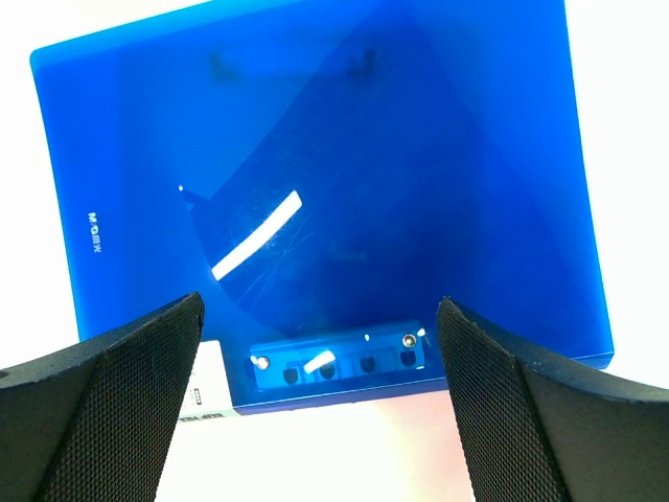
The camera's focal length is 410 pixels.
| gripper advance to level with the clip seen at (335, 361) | 0.02 metres |
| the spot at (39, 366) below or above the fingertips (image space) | below |
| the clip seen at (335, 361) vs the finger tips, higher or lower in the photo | lower |
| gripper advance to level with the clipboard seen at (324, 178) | 0.10 metres |
